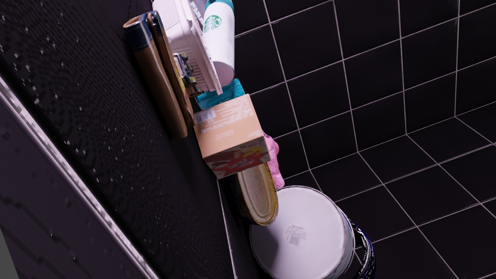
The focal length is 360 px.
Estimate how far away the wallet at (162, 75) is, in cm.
35.6
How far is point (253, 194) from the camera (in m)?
0.602
